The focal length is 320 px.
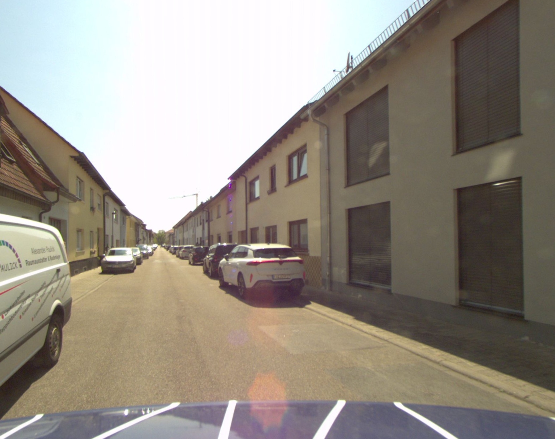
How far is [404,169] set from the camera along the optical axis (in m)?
7.85

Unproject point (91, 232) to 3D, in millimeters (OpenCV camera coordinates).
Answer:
(-12482, 838, 19952)

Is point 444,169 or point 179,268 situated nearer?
point 444,169

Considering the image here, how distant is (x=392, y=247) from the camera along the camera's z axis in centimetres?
810

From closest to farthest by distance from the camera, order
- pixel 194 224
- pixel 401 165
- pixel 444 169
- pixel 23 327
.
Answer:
pixel 23 327, pixel 444 169, pixel 401 165, pixel 194 224

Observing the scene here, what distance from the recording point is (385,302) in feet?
27.1

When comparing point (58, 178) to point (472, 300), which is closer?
point (472, 300)

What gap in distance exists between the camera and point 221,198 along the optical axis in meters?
26.8

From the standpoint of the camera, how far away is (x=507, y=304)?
566 centimetres

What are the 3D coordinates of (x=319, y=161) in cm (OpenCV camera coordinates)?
(134, -195, 1147)

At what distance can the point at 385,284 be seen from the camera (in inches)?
334

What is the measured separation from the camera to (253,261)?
29.1ft

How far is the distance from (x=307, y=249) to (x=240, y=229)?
9.62 metres

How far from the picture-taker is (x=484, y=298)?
20.1 ft

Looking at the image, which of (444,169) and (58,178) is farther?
(58,178)

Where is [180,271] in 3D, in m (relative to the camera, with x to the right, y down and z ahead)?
(-6.01, 3.18, 18.94)

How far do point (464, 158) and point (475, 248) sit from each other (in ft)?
5.41

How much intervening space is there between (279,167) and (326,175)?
441 centimetres

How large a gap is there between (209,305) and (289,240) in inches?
244

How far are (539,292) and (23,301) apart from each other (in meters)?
6.83

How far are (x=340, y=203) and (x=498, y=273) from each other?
16.0ft

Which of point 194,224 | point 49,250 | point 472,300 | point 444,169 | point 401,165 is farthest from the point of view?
point 194,224

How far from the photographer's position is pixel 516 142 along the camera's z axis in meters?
5.73
